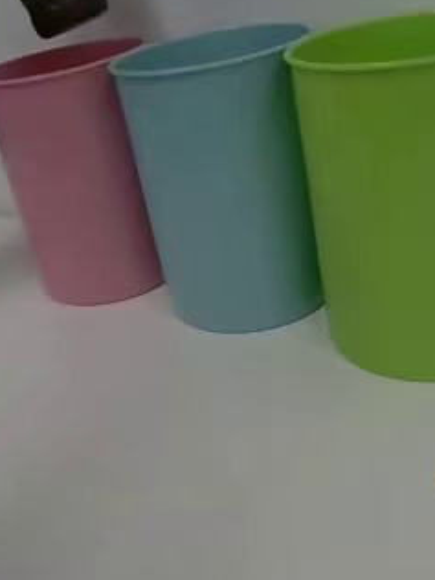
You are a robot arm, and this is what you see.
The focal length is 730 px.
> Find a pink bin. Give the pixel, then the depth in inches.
column 74, row 180, 22.7 inches
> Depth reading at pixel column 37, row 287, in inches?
Approx. 27.4 inches.
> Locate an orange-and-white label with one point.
No orange-and-white label in view.
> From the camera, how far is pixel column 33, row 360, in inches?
Approx. 22.4 inches.
